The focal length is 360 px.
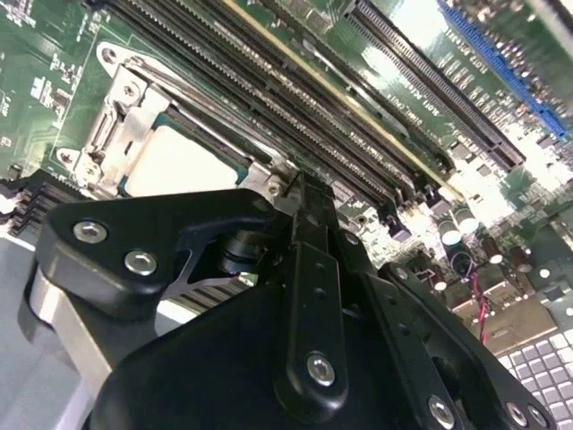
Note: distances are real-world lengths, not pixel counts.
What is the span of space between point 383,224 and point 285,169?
0.05 meters

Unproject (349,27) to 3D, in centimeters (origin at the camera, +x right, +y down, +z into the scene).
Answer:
(2.2, -6.4, 12.1)

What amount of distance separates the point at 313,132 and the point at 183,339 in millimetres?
101

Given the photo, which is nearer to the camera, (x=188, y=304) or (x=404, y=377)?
(x=404, y=377)

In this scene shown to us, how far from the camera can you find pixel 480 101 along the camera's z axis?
133mm

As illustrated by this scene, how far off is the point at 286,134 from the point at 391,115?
0.139 ft

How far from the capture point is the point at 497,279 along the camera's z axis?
170 millimetres

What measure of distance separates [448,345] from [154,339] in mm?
79

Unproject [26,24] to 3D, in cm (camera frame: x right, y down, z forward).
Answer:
(-9.5, -6.9, 12.9)

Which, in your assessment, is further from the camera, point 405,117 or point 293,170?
point 293,170

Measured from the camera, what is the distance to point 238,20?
4.74 inches

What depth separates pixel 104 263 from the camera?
6.8cm

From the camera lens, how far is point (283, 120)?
142 mm

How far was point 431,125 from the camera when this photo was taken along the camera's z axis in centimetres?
14.0

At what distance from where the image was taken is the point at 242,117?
0.14 m

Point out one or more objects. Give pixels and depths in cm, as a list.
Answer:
- cpu (183, 161): 15.1 cm

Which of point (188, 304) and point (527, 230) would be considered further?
point (188, 304)

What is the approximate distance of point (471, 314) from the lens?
18.3 centimetres
